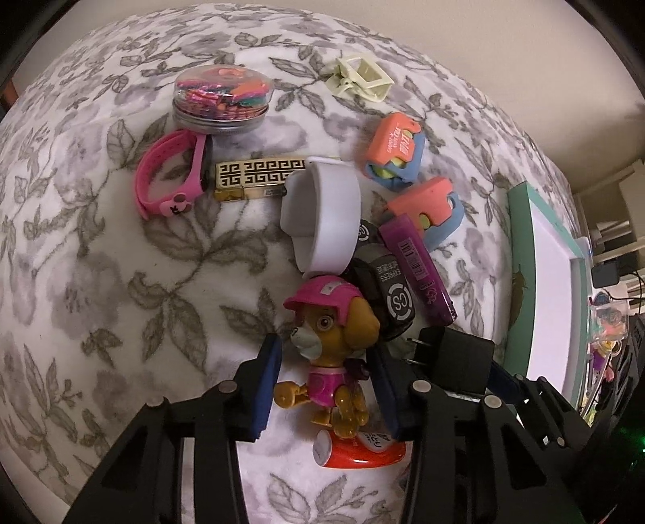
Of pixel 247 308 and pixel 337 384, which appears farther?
pixel 247 308

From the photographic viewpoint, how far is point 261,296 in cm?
13.2

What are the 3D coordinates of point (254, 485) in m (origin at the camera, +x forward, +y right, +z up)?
(0.107, -0.040, -0.126)

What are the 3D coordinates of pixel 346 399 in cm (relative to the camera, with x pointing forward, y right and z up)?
(10.1, 1.1, -5.5)

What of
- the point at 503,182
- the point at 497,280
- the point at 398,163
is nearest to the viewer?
the point at 398,163

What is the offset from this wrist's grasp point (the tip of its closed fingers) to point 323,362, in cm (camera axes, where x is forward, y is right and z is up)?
(-2.8, 0.1, -0.2)

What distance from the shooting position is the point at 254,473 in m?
0.109

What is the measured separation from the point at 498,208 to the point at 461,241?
8.7cm

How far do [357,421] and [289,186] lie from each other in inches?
4.82

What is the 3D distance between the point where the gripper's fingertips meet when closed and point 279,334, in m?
0.023

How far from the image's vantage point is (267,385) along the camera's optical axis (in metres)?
0.084

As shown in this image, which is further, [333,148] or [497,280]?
[497,280]

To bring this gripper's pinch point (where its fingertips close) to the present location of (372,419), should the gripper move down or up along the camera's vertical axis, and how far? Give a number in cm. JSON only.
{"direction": "down", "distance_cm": 5.4}

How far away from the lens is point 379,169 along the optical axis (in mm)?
159

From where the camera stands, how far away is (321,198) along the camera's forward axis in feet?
0.322

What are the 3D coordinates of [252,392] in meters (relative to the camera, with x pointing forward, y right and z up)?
(0.075, -0.023, -0.039)

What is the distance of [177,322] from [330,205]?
0.327 ft

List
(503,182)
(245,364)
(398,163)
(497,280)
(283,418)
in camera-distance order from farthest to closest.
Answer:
(503,182)
(497,280)
(398,163)
(283,418)
(245,364)

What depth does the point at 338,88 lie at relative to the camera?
0.575ft

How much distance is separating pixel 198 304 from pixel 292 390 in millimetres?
68

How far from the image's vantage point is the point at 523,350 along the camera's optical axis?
0.151 meters

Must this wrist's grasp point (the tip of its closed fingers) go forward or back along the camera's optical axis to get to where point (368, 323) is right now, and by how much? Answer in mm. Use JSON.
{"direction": "back", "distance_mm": 31}

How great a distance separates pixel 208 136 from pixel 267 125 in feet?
0.155

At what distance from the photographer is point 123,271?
11.2 cm

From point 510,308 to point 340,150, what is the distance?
0.681 ft

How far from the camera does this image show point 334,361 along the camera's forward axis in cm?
10.2

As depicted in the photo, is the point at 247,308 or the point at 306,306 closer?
the point at 306,306
